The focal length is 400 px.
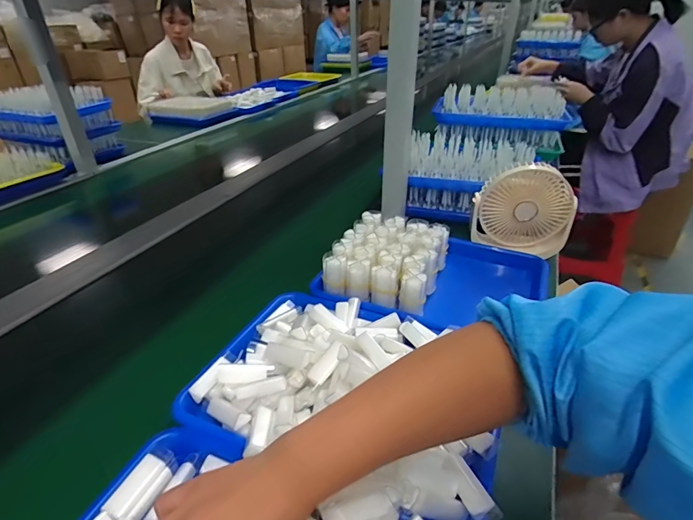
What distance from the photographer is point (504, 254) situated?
68.2 centimetres

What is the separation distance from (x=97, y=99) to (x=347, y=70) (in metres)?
1.499

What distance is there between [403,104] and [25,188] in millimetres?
959

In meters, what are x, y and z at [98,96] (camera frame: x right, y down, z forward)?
(-0.740, -0.487, 1.206)

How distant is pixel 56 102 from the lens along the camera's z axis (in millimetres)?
1018

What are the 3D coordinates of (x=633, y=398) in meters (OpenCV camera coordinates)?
(0.157, 0.076, 0.222)

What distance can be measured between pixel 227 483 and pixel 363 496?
0.409 ft

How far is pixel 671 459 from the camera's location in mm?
192

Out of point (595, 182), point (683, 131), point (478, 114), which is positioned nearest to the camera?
point (478, 114)

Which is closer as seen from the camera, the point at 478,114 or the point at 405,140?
the point at 405,140

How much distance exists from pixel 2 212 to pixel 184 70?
3.955 ft

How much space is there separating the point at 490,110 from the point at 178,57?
1.520 metres

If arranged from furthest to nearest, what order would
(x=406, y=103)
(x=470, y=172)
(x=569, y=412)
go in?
(x=470, y=172)
(x=406, y=103)
(x=569, y=412)

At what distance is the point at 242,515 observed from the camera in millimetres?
258

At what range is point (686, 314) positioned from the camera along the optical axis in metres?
0.240

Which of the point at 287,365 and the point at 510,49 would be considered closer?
the point at 287,365

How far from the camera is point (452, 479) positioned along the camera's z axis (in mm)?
354

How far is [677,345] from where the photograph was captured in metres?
0.234

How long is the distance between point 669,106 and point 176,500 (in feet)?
4.729

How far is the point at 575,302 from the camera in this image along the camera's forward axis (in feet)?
0.913

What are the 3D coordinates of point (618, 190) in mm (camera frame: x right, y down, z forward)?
(987, -253, 1477)

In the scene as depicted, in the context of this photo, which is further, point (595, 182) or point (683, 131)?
point (595, 182)

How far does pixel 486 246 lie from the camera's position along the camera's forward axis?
2.299 ft
